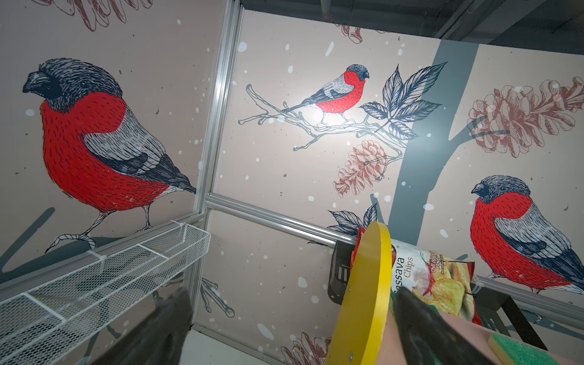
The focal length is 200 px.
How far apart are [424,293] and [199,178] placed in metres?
0.635

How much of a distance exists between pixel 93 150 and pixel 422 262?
674 millimetres

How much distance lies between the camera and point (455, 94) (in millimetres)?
517

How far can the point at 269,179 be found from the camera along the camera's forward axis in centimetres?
62.2

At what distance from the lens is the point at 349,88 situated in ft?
1.847

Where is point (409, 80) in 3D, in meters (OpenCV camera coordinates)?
(0.311, -0.238, 0.535)

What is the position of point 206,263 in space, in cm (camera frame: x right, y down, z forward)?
(-28.3, 27.1, 69.4)

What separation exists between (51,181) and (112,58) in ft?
0.660

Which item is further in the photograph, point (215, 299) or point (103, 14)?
point (215, 299)

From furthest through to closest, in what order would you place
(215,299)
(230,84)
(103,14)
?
(215,299) → (230,84) → (103,14)

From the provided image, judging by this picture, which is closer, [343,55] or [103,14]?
[103,14]

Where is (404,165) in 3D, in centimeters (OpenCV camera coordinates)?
(30.7, -3.2, 55.4)

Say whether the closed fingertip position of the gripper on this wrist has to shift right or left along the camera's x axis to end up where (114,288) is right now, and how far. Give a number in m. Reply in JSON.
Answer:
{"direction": "left", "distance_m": 0.306}

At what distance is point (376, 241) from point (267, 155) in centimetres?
42.4

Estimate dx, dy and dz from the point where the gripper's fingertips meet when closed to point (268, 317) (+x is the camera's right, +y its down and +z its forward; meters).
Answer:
(-0.071, 0.372, 0.571)

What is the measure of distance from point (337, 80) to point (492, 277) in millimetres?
631

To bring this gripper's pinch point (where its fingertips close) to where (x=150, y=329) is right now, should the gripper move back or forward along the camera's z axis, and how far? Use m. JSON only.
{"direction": "back", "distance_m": 0.025}

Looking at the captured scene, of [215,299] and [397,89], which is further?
[215,299]

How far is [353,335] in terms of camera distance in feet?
0.781

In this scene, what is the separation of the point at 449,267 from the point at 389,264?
34.9 cm

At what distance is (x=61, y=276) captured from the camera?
11.82 inches

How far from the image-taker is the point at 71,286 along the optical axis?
0.308 meters

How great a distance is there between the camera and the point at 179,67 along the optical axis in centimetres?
46.6

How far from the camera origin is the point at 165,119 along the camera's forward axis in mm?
461

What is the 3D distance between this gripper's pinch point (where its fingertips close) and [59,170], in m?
0.409

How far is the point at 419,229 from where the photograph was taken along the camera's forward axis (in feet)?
1.833

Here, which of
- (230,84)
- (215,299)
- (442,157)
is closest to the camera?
(442,157)
